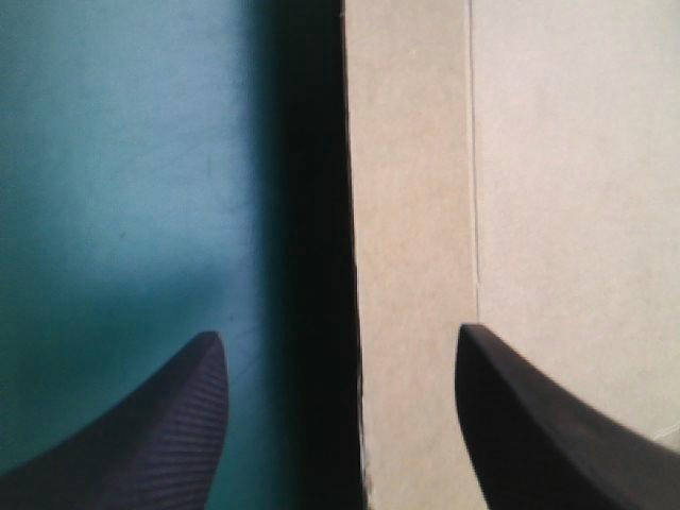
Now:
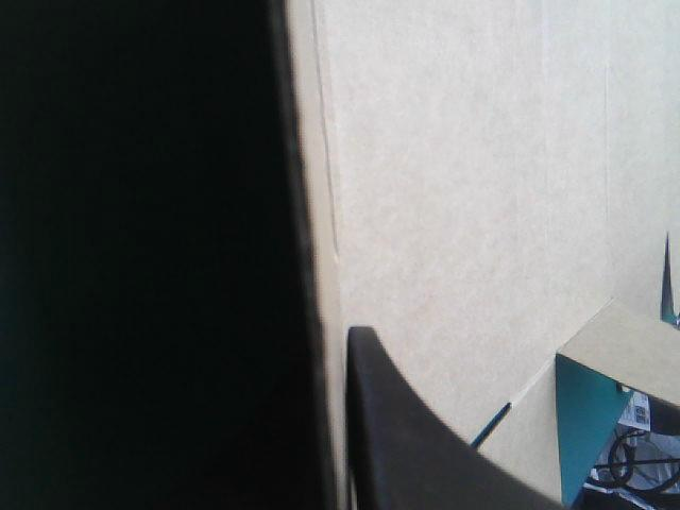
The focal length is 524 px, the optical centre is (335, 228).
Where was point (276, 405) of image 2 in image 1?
on the gripper
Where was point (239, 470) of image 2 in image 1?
on the gripper
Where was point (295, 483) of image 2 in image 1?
on the gripper
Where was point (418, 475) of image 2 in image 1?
on the gripper
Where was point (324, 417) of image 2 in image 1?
on the gripper
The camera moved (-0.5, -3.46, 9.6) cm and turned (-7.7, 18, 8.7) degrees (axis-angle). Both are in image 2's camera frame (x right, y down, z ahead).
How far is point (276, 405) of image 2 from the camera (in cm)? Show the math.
In image 1: it moves with the camera, so can't triangulate
Depth by eye ≈ 8.4 cm
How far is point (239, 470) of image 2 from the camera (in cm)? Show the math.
In image 1: it moves with the camera, so can't triangulate
Depth by eye ≈ 6.6 cm
